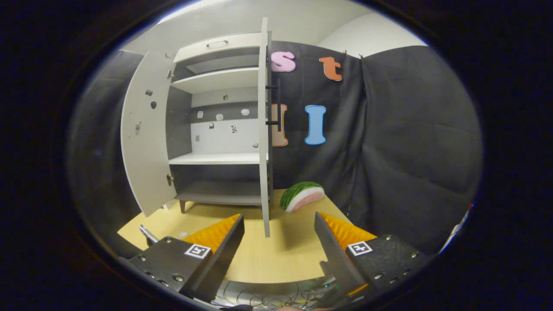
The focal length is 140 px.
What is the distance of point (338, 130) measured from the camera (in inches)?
35.48

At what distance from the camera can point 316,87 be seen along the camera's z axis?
81.0 centimetres

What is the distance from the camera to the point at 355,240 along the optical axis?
0.260ft

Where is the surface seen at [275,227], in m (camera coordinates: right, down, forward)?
(-0.009, 0.382, 0.598)

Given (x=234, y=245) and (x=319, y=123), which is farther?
(x=319, y=123)

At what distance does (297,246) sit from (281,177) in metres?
0.58

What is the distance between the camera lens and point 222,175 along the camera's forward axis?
855mm

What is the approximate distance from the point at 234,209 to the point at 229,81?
790 mm

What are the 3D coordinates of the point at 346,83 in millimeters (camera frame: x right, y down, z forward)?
(531, -662, 814)

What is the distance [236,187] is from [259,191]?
0.487 feet

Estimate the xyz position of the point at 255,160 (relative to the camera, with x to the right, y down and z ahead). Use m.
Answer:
(-0.089, 0.007, 0.551)

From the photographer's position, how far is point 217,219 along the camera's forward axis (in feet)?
2.02

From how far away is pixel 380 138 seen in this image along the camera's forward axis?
78.3 cm

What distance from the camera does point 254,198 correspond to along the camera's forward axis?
0.66m

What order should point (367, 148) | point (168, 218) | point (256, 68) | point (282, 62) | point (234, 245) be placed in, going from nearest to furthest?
point (234, 245), point (256, 68), point (168, 218), point (282, 62), point (367, 148)

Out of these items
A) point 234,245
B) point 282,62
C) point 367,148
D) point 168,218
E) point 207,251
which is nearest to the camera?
point 207,251

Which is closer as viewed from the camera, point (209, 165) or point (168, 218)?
point (168, 218)

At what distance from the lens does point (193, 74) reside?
0.59 meters

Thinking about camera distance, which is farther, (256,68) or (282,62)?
(282,62)

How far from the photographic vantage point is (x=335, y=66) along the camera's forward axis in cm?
77.3

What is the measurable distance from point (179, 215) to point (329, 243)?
846 millimetres

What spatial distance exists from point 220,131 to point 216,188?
37.7 cm

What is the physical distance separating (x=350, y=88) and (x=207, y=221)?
1380 millimetres
